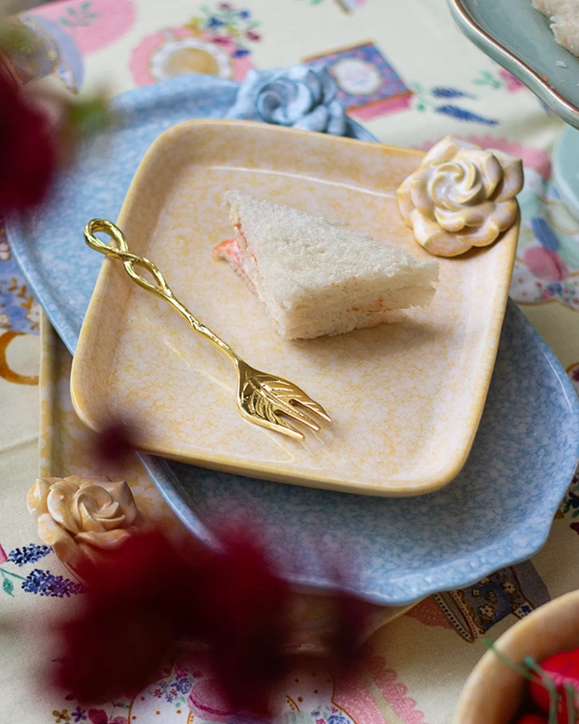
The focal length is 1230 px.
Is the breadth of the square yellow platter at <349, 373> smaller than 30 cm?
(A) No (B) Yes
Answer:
(B)
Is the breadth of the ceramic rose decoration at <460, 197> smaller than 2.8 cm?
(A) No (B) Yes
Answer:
(A)
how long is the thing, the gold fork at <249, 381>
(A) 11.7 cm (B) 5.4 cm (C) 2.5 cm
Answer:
(A)
